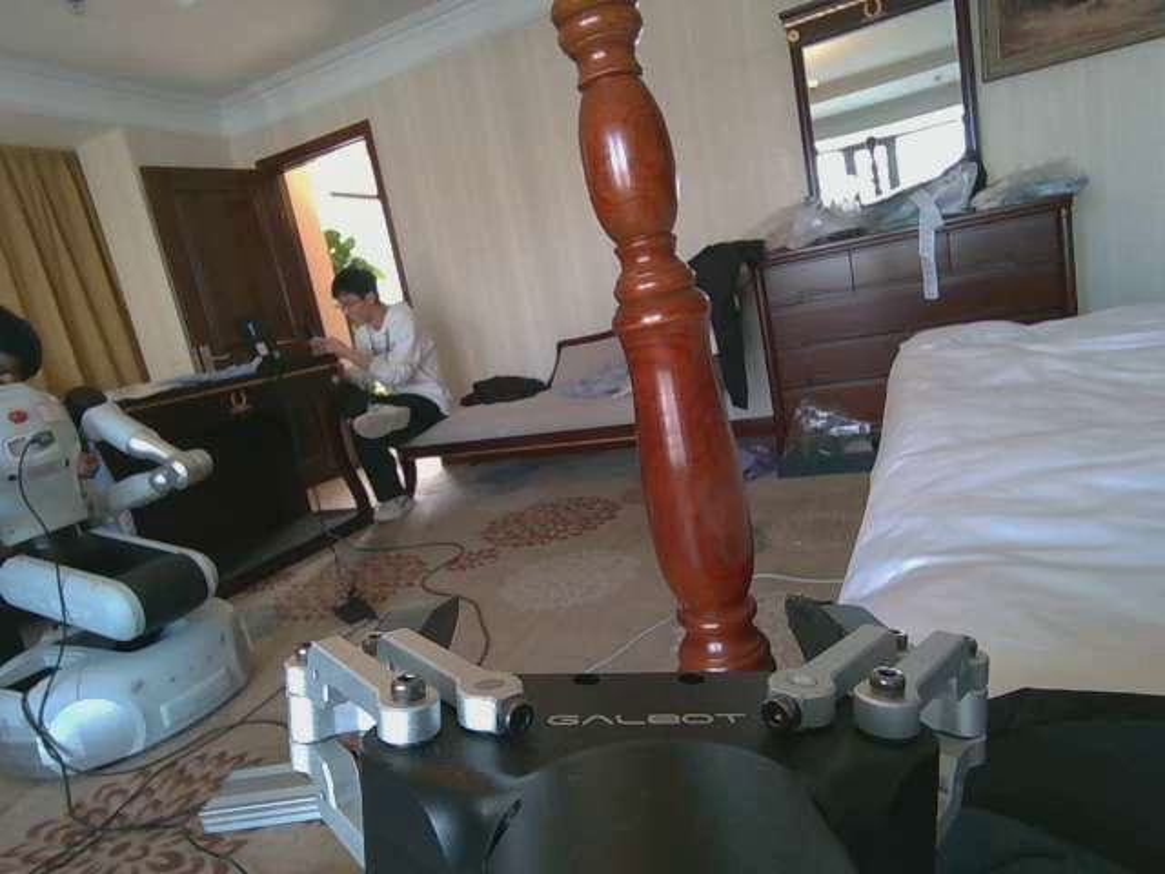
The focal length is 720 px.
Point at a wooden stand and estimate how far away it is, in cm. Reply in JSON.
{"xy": [701, 532], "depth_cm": 67.3}
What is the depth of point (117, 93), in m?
3.962
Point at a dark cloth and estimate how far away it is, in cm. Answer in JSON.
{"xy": [718, 264], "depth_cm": 286.0}
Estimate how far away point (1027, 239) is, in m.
2.678
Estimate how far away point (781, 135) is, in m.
3.349
